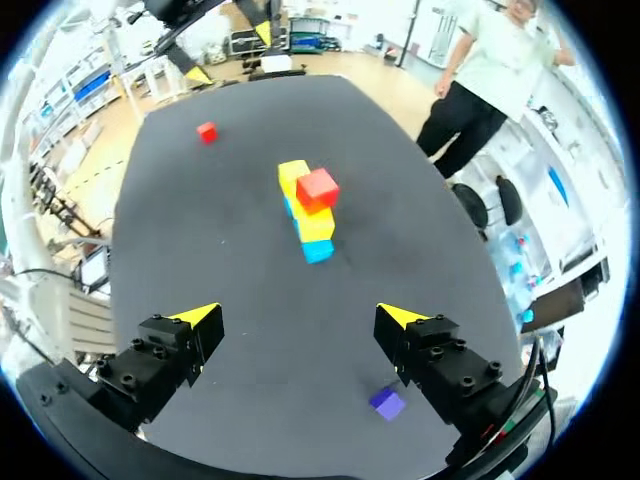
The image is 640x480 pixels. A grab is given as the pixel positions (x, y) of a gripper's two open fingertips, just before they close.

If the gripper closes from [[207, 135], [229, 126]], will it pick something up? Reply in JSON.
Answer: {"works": false, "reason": "finger_hits_object"}

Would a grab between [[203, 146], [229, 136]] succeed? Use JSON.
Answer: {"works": false, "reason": "misses"}

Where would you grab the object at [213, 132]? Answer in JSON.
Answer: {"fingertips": [[197, 140], [219, 130]]}

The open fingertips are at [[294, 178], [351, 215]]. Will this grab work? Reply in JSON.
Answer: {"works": true}

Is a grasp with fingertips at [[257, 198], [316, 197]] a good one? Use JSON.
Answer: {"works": false, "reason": "finger_hits_object"}

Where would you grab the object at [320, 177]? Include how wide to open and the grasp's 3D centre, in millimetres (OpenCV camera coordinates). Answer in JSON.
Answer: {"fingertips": [[275, 203], [342, 188]], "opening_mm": 75, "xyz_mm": [5, -39, 220]}

